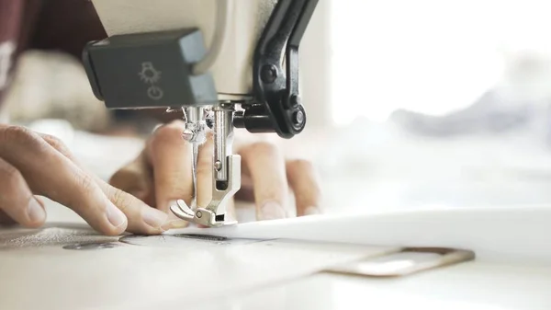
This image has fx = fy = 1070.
The distance from the camera to the presser foot @ 217,200 is 0.44 metres.
